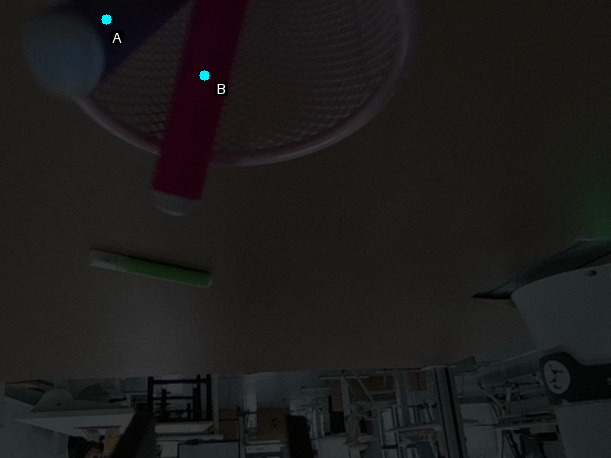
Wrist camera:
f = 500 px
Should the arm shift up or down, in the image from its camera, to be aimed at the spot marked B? Up
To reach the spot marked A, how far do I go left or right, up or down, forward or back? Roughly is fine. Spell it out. Two centimetres left; twelve centimetres up; five centimetres back
